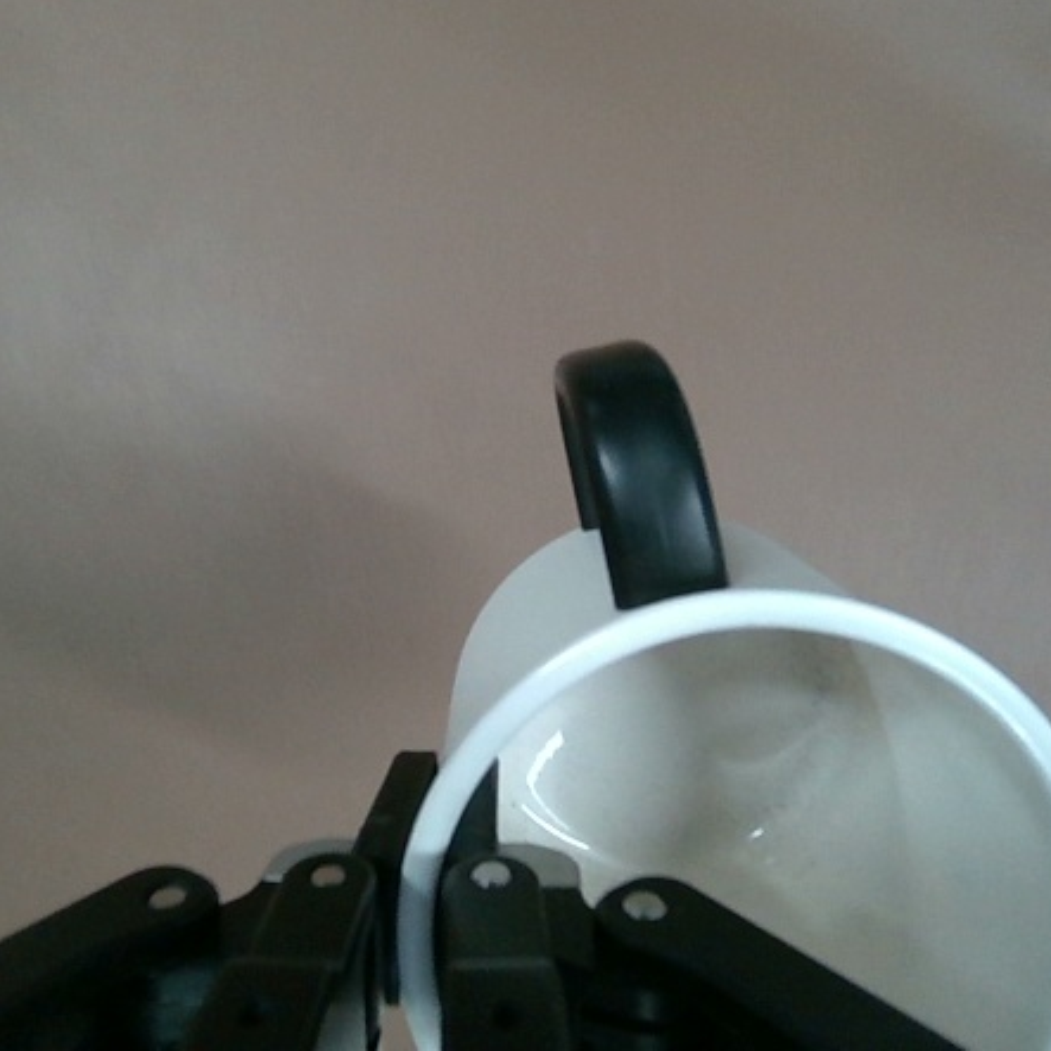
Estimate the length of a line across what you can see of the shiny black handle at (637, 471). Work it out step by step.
Real span ~ 3.8 cm
Endpoints: (609, 344), (666, 598)
Span in pixels = sqrt((666 - 609)**2 + (598 - 344)**2) = 260 px
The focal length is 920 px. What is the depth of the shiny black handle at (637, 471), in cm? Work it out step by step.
Distance = focal length * real span / span in pixels = 920 * 3.8 / 260 = 13.4 cm
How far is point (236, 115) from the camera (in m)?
0.40
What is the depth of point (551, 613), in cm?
14.0
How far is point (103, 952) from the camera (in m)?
0.10
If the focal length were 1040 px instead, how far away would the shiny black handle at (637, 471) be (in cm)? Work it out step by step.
Distance = focal length * real span / span in pixels = 1040 * 3.8 / 260 = 15.2 cm
